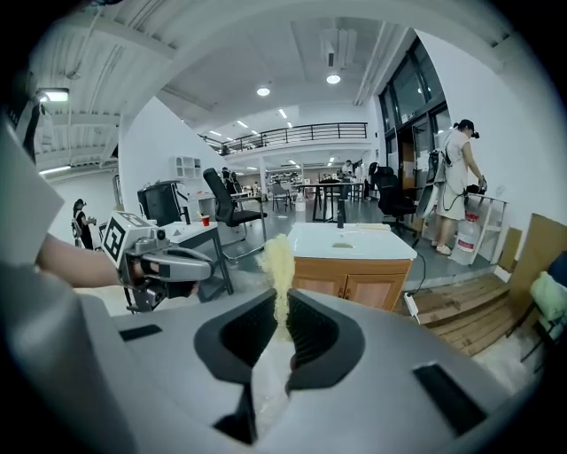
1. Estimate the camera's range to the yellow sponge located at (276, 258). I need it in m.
The yellow sponge located at (276, 258) sits about 0.117 m away.
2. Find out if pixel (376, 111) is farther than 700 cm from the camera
No
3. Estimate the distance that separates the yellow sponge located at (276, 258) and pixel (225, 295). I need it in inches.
Roughly 58.0 in.
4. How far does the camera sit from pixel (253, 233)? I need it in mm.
Around 2249 mm.
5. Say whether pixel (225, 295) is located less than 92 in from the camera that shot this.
Yes
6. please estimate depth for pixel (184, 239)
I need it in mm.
It's roughly 831 mm from the lens.
